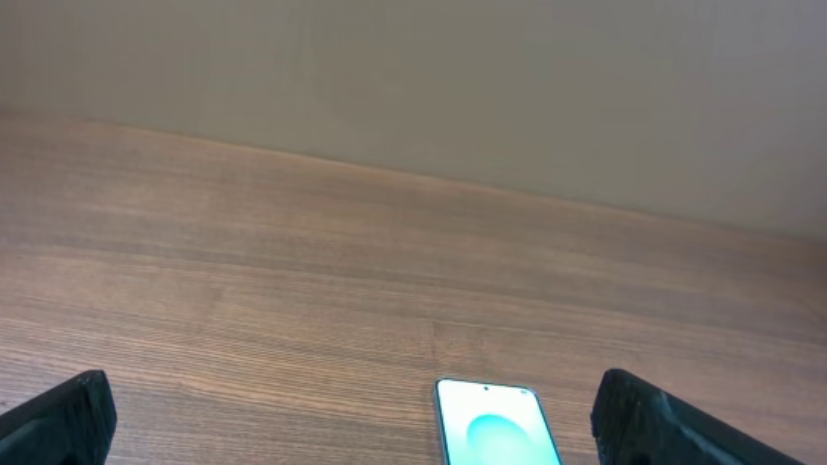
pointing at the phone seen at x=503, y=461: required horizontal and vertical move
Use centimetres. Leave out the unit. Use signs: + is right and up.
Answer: (8.3, -17.3)
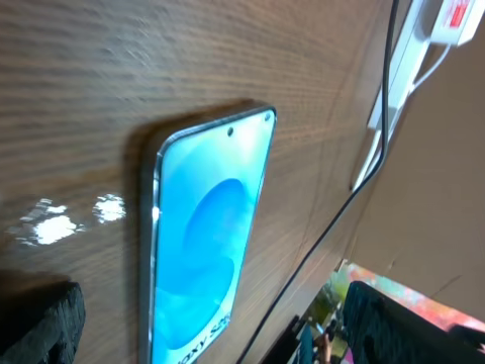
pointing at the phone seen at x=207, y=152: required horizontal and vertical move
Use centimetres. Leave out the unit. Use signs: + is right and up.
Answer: (-0.1, 3.3)
